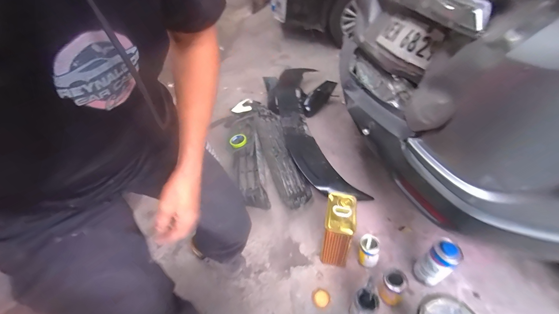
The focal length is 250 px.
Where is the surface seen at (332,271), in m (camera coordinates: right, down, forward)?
(0.202, 0.439, 0.938)

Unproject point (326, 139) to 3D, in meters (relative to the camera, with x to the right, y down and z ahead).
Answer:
(0.305, -0.113, 1.580)

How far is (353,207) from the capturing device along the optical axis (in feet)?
2.945

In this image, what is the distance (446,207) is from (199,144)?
2.025 ft

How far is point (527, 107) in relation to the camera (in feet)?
1.778

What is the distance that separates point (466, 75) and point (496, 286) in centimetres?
76.3

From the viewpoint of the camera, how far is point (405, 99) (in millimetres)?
991

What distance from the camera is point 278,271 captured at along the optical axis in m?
0.962

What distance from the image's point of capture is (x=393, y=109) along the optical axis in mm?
839

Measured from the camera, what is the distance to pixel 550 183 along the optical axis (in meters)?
0.625

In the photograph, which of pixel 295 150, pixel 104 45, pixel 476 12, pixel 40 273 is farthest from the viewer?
pixel 295 150

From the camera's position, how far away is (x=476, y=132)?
2.310 feet

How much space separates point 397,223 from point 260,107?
104.5 cm

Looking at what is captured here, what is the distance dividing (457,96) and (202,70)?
2.274 feet

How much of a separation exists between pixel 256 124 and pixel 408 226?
965 mm

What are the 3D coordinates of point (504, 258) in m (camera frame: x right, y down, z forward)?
(0.851, 0.385, 0.927)

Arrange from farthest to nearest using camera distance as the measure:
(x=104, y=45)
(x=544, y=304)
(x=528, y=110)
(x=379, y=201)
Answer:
1. (x=379, y=201)
2. (x=544, y=304)
3. (x=528, y=110)
4. (x=104, y=45)

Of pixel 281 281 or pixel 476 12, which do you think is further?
pixel 281 281

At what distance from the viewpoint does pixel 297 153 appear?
132.7cm

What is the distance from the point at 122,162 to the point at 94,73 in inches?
7.74

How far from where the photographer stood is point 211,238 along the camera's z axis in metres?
0.706

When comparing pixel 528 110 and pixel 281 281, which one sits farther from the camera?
pixel 281 281

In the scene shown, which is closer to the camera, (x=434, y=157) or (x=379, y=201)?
(x=434, y=157)
